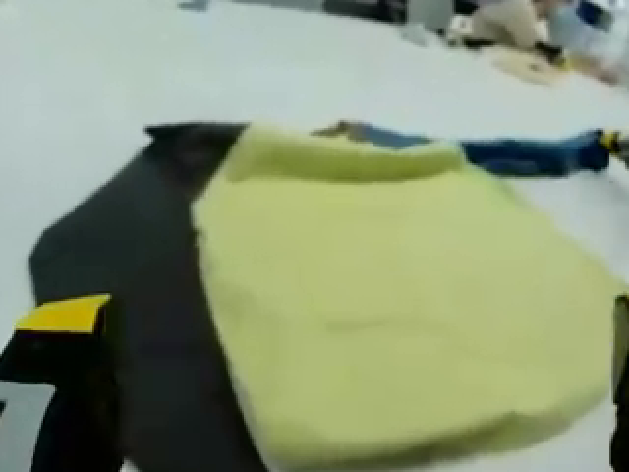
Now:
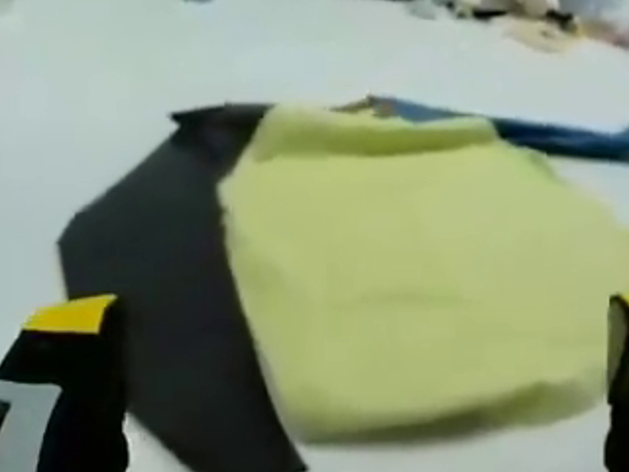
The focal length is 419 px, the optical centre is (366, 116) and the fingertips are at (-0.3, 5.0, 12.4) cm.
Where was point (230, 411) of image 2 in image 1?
[206, 438]
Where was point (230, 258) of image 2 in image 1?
[205, 281]
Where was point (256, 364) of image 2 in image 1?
[232, 391]
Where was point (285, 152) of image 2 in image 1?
[259, 173]
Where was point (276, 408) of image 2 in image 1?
[252, 435]
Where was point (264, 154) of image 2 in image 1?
[237, 174]
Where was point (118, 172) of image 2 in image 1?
[91, 185]
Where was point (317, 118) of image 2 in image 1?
[291, 140]
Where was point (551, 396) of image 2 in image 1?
[521, 426]
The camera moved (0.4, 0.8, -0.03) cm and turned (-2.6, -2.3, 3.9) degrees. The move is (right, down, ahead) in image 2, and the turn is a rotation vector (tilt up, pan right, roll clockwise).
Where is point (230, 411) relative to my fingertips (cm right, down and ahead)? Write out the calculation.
Match in image 1: (206, 438)
Lens distortion: too large to triangulate
Depth ~ 15.5 cm
Right of the camera ~ -6.5 cm
Down from the camera ~ 14.0 cm
From the fingertips = (right, down, depth) - fingertips = (-6.5, 14.0, 15.5) - (-0.3, 5.0, 12.4) = (-6.2, 9.0, 3.1) cm
Between the fingers? no
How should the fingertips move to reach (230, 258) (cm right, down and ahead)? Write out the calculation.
Match in image 1: (205, 281)
Lens distortion: too large to triangulate
Depth ~ 24.2 cm
Right of the camera ~ -8.5 cm
Down from the camera ~ 8.9 cm
From the fingertips = (right, down, depth) - fingertips = (-8.5, 8.9, 24.2) - (-0.3, 5.0, 12.4) = (-8.2, 3.9, 11.8) cm
Between the fingers? no
